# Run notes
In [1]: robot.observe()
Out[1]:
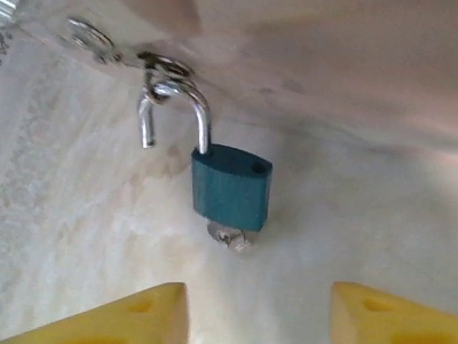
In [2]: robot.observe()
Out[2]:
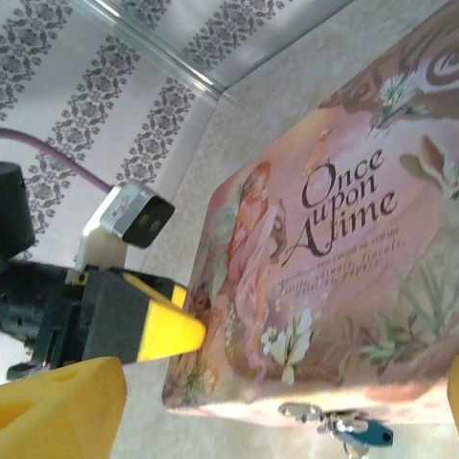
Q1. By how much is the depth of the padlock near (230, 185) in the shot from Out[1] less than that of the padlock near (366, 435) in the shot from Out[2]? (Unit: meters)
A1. 0.059 m

